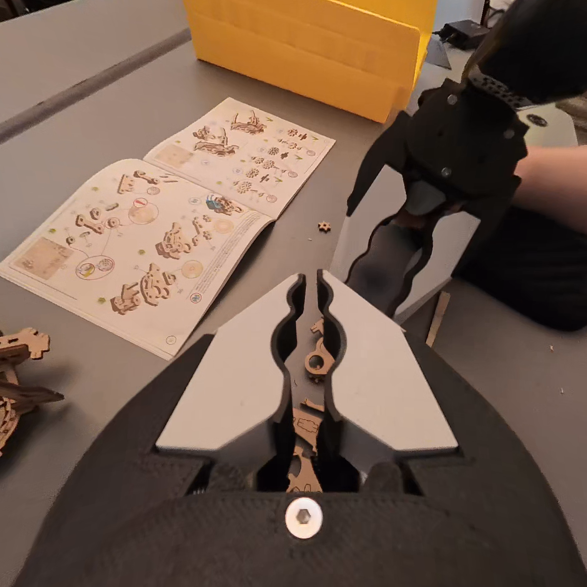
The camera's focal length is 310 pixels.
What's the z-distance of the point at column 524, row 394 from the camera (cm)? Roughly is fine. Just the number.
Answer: 22
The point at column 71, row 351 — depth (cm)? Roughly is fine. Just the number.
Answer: 20
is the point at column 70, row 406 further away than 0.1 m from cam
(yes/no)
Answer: Yes
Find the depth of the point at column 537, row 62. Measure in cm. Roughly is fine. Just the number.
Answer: 11
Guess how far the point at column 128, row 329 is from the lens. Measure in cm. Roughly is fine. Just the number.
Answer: 21
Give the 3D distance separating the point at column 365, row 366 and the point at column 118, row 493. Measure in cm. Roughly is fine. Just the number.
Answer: 6
